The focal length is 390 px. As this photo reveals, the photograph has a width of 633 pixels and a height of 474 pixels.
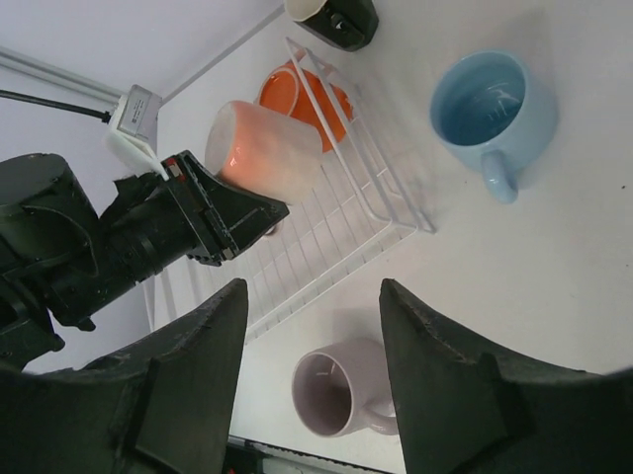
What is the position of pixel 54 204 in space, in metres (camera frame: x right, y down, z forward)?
(-0.166, -0.020, 0.240)

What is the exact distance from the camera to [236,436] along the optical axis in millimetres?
627

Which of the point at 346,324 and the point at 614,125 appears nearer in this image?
the point at 614,125

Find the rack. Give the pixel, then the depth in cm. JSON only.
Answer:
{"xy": [336, 222], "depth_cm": 53.9}

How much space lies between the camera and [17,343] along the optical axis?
0.838 feet

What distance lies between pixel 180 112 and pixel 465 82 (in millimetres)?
688

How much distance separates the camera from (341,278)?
1.712 ft

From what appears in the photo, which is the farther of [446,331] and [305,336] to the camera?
[305,336]

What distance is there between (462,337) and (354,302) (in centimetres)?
42.1

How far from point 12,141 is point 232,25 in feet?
1.61

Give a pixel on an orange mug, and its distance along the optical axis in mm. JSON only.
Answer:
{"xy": [305, 99], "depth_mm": 432}

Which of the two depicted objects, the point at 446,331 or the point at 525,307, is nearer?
the point at 446,331

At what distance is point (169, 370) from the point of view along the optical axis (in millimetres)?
68

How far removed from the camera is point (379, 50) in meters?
0.53

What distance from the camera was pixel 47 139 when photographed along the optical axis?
0.80 m

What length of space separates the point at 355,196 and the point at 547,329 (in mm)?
271

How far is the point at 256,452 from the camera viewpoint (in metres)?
0.58

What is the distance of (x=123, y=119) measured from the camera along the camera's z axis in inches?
11.29

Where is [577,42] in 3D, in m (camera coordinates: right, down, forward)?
(0.250, -0.188, 0.371)
